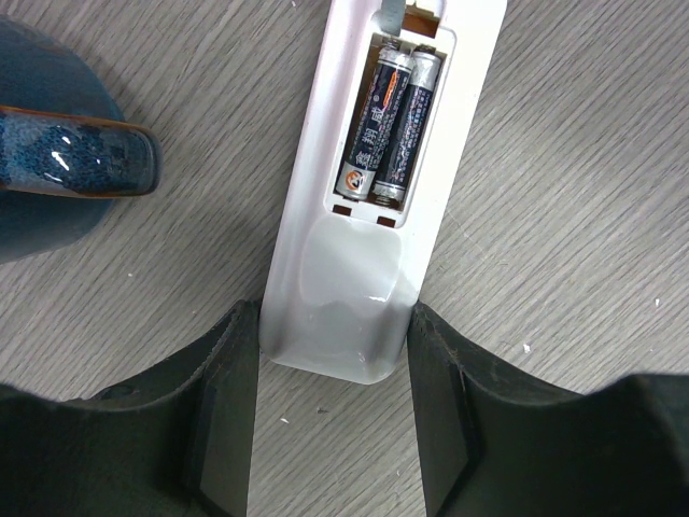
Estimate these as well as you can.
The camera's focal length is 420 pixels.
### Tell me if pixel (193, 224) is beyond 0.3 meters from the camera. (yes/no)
no

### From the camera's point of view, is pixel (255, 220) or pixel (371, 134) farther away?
pixel (255, 220)

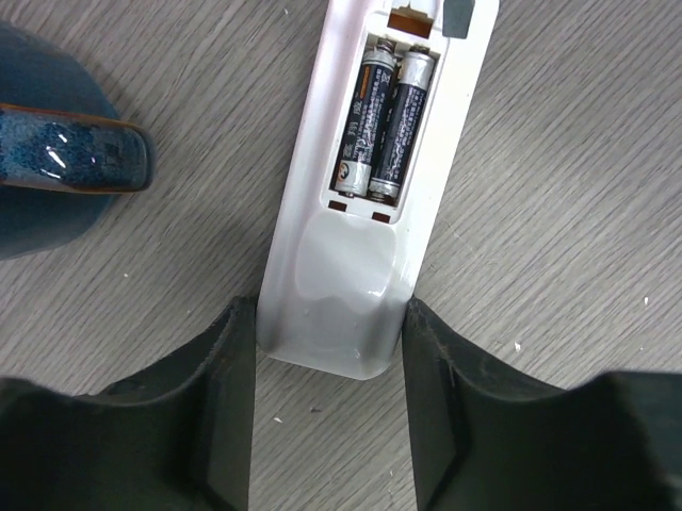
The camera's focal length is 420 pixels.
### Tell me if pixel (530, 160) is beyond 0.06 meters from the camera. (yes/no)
yes

